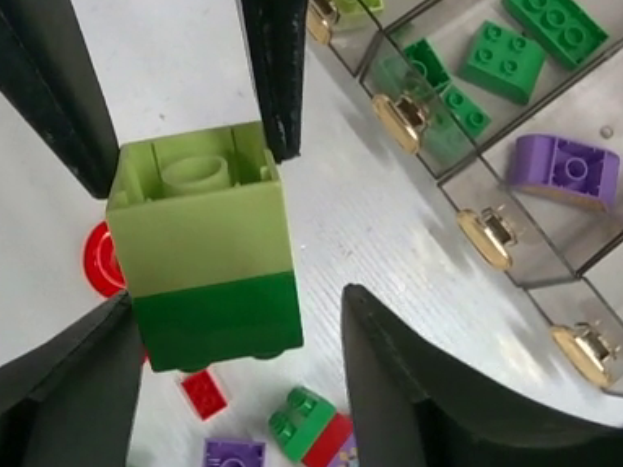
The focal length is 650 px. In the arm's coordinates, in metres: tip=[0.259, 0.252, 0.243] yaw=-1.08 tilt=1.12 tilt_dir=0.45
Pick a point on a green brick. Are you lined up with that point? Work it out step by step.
Green brick: pixel (222, 319)
Spot straight below the gripper: (242, 300)
Error right in the image ≈ -0.006 m
Error up in the image ≈ -0.006 m
Image right, in the arm's axes = (cos(yaw), sin(yaw)) = (cos(-1.08), sin(-1.08)) = (0.471, -0.882)
Image up, in the arm's axes = (-sin(yaw), cos(yaw)) = (0.882, 0.471)
Move = error right · image right + error up · image up = -0.006 · (0.471, -0.882) + (-0.006) · (0.882, 0.471) = (-0.008, 0.002) m
New position = tip + move = (0.259, 0.252) + (-0.008, 0.002) = (0.251, 0.254) m
Length of the move = √((-0.008)² + 0.002²) = 0.008 m
Lined up (within 0.02 m)? 0.008 < 0.02, so yes
